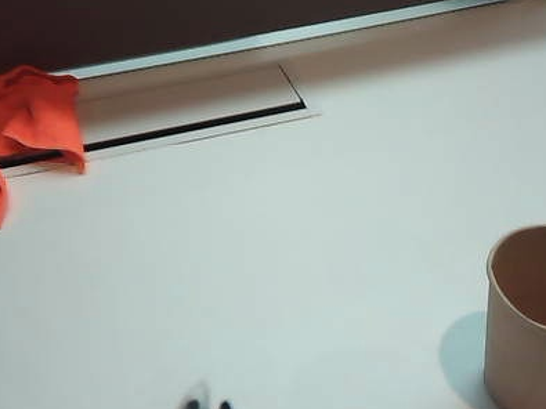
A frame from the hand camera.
**Figure out whether the spot at (454, 312) or the spot at (219, 108) is nearer the camera.**
the spot at (454, 312)

**Estimate the distance from the camera to the spot at (3, 272).**
about 46.3 cm

**Answer this for the image: the spot at (203, 289) closer to the camera than the spot at (285, 80)? Reply YES or NO.**
YES

**Which object has the greater depth, the spot at (397, 290) or the spot at (285, 177)?**
the spot at (285, 177)

**Determine the distance from the spot at (219, 108) to the spot at (285, 177).**
about 12.9 cm

